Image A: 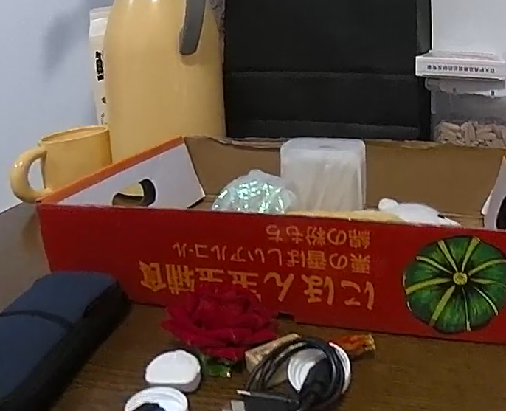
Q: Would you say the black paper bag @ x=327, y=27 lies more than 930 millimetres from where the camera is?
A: no
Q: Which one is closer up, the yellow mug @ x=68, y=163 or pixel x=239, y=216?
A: pixel x=239, y=216
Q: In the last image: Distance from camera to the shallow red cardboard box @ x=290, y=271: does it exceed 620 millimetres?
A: no
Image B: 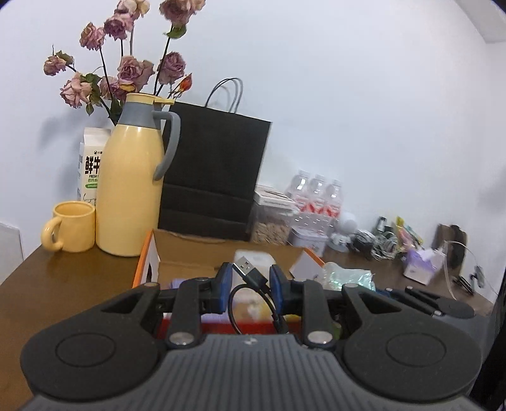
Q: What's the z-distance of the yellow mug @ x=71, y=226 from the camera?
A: 345 millimetres
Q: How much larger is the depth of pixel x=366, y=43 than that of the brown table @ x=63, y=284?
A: 353 millimetres
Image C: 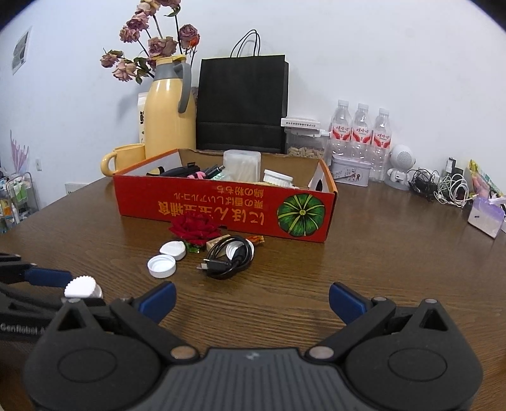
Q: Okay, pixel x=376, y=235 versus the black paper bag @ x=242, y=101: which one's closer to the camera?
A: pixel x=376, y=235
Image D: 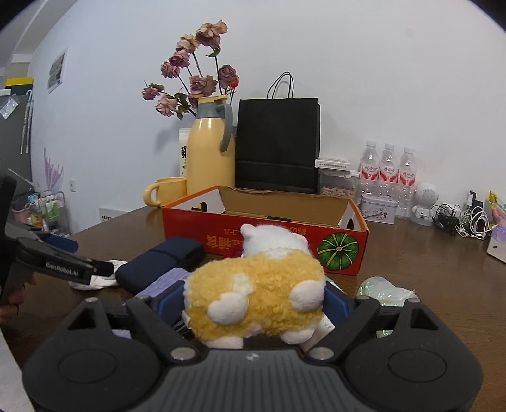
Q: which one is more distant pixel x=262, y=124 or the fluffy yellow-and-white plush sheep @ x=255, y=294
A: pixel x=262, y=124
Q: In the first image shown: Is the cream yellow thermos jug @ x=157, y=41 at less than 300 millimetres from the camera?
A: no
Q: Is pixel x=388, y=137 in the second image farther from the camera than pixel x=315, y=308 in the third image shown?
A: yes
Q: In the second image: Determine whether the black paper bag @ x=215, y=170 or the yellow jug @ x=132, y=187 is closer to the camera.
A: the yellow jug
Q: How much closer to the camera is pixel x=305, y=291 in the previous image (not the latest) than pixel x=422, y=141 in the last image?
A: 351 millimetres
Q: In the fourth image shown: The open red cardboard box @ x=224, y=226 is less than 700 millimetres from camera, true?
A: yes
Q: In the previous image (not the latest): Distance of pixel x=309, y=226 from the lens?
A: 289 millimetres
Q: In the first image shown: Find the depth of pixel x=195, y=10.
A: 539 millimetres
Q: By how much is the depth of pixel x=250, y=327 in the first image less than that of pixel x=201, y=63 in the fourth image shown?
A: 462 millimetres
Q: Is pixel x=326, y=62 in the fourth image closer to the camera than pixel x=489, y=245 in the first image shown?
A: no
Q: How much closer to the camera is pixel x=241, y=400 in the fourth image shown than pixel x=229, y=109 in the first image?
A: 673 millimetres
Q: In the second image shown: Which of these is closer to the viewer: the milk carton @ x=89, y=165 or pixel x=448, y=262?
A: the milk carton @ x=89, y=165
